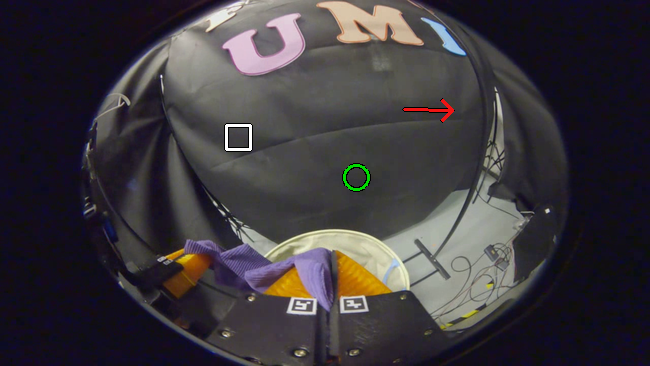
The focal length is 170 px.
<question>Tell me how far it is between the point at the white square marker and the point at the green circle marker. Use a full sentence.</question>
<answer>The real-world distance between the point at the white square marker and the point at the green circle marker is approximately 44.7 centimetres.</answer>
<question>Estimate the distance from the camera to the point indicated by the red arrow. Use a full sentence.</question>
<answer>The camera sees the point indicated by the red arrow at a depth of 40.3 centimetres.</answer>
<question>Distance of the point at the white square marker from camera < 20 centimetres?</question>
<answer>No.</answer>
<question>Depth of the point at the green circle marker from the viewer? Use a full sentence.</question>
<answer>The point at the green circle marker sits 58.0 centimetres from the camera.</answer>
